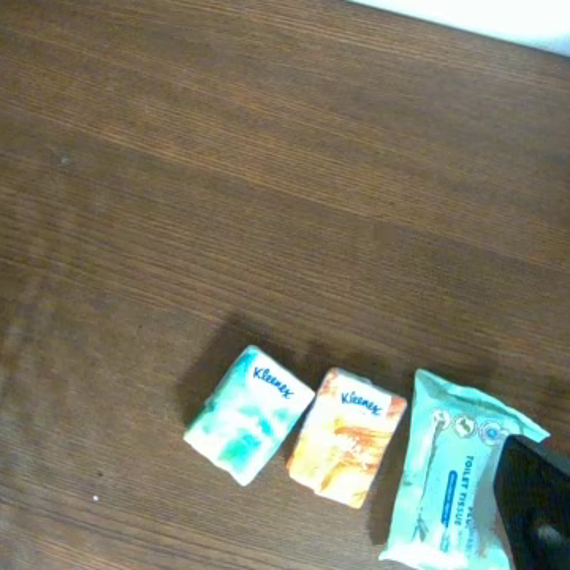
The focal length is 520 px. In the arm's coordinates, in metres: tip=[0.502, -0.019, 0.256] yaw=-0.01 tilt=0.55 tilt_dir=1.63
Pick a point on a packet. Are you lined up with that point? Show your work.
Packet: at (352, 420)
Going straight down, the gripper lands at: (262, 374)
Offset right in the image: about 0.058 m
Offset up in the image: about -0.028 m
Image right, in the arm's axes = (cos(yaw), sin(yaw)) = (cos(-0.01), sin(-0.01)) = (1.000, -0.010)
Image up, in the arm's axes = (-sin(yaw), cos(yaw)) = (0.010, 1.000)
Move = offset right * image right + offset up * image up = 0.058 * (1.000, -0.010) + (-0.028) * (0.010, 1.000) = (0.058, -0.029) m
Target = tip + move = (0.502, -0.019) + (0.058, -0.029) = (0.560, -0.048) m
Length of the move = sqrt(0.058^2 + (-0.029)^2) = 0.065 m
Lined up (within 0.02 m)? 0.065 >= 0.02, so no
